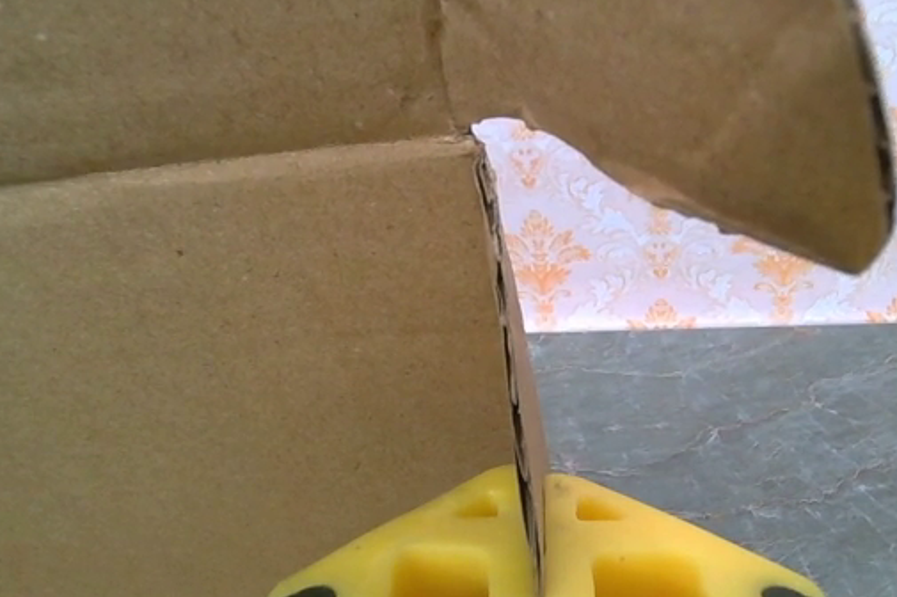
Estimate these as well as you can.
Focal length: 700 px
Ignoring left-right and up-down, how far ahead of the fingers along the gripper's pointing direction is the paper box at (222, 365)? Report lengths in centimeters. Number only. 1.3
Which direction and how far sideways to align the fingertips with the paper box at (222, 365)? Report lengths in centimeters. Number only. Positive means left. 4.7
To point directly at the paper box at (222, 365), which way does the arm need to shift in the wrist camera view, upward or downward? up
